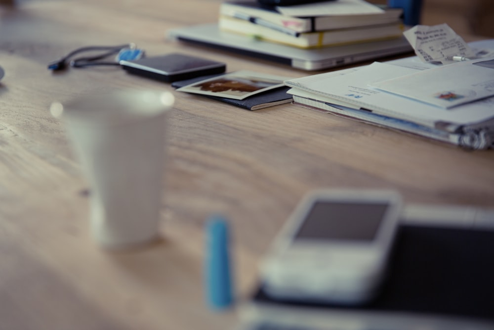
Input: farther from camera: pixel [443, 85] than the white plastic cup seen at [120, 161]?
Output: yes
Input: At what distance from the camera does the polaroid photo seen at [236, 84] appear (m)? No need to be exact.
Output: 0.90 metres
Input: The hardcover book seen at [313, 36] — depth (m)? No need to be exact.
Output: 1.00 metres
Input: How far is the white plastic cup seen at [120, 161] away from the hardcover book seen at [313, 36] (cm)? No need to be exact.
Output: 44 centimetres
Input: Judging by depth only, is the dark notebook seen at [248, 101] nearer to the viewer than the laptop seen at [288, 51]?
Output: yes
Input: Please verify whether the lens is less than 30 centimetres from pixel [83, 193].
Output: no
